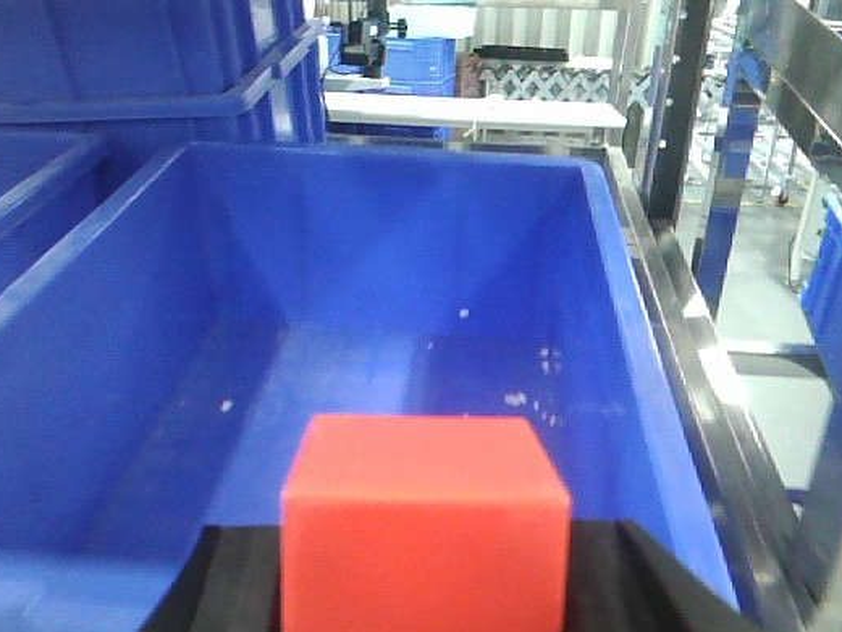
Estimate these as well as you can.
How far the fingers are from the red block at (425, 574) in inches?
1.1

